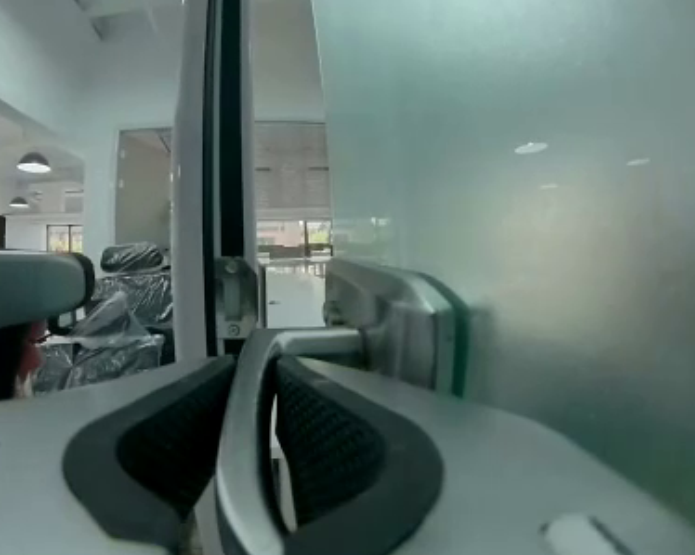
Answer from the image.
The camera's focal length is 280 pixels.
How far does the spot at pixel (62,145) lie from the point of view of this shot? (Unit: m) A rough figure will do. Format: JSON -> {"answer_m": 1.9}
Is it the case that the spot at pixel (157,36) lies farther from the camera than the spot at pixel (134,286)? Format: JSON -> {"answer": true}
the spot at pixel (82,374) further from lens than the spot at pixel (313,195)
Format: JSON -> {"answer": false}
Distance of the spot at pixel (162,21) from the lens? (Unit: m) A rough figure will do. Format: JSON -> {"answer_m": 1.9}
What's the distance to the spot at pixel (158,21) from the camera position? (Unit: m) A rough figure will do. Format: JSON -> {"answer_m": 1.9}
